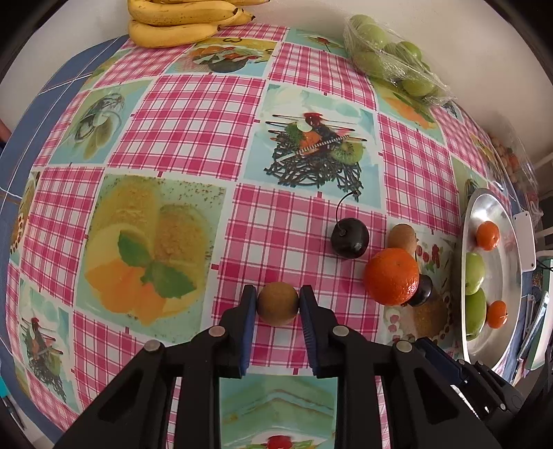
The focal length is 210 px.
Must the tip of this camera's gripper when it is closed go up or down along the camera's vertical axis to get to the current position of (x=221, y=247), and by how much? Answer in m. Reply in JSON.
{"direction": "up", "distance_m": 0.028}

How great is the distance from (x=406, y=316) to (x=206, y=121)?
23.9 centimetres

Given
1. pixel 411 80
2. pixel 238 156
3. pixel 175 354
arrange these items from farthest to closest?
pixel 411 80 → pixel 238 156 → pixel 175 354

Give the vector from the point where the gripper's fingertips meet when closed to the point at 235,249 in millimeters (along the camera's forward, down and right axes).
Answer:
(9, -27, -26)

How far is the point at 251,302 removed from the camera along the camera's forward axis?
0.341 ft

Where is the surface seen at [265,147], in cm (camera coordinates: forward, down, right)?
(15.9, -7.2, -0.8)

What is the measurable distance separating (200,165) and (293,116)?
0.094 metres

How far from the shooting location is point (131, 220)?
0.435ft

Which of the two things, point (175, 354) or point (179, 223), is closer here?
point (175, 354)

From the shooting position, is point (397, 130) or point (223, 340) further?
point (397, 130)

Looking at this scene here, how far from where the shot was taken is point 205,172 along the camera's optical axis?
14.7 centimetres

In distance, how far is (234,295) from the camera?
0.437ft

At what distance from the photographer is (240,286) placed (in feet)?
0.443

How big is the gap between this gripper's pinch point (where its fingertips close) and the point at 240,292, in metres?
0.023

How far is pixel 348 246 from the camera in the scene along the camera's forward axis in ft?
0.432

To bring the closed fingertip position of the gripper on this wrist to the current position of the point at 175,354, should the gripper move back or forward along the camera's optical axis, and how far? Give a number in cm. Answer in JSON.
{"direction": "back", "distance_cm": 6.2}

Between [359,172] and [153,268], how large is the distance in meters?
0.179

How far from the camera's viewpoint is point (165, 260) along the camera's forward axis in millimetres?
131

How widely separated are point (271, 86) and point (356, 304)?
21.3 centimetres

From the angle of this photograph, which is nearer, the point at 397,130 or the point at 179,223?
the point at 179,223

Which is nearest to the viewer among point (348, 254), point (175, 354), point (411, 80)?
point (175, 354)

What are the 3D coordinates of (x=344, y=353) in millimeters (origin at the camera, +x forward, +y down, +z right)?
(67, 43, 25)

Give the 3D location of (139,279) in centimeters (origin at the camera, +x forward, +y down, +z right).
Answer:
(12.5, 2.9, -9.5)

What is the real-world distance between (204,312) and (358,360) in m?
0.101

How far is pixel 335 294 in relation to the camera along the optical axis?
14.3 centimetres

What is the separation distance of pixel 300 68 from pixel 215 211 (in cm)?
19.9

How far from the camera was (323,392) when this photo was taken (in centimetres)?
12.4
